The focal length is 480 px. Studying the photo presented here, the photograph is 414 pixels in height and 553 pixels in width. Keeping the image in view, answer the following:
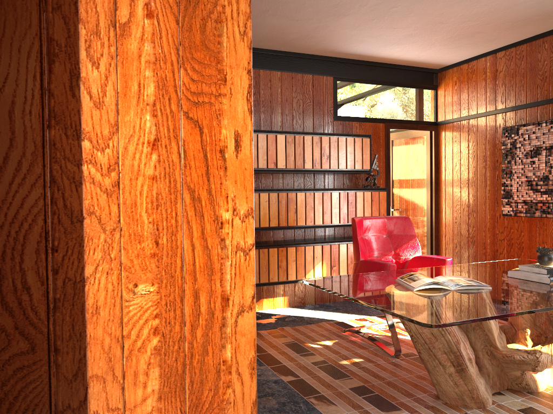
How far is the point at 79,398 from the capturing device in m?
0.88

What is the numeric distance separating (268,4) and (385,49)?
5.39ft

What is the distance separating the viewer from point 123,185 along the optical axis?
903 millimetres

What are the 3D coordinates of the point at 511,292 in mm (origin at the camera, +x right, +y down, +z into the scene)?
(1191, 436, 2424)

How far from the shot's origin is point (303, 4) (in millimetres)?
3601

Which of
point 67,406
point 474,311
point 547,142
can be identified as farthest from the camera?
point 547,142

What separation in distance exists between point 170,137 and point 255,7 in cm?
305

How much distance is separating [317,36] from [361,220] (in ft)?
5.71

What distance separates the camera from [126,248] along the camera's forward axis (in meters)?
0.91

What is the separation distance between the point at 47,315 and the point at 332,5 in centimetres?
337

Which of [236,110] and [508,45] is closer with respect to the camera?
[236,110]

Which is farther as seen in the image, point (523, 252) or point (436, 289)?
point (523, 252)

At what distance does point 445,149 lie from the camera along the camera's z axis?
18.0 ft

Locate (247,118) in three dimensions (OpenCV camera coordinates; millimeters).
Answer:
(-60, -185, 1001)

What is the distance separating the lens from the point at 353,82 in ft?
16.9

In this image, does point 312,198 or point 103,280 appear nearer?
point 103,280

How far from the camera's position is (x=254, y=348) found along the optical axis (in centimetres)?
102

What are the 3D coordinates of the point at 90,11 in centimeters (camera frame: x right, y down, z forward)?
(-34, -36, 87)

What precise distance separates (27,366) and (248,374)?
1.39 feet

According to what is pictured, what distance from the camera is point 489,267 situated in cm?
327

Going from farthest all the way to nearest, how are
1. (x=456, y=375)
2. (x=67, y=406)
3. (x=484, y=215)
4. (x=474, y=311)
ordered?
(x=484, y=215) > (x=456, y=375) > (x=474, y=311) > (x=67, y=406)

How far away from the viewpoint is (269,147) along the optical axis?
4.40 m

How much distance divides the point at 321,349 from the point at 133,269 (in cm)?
284
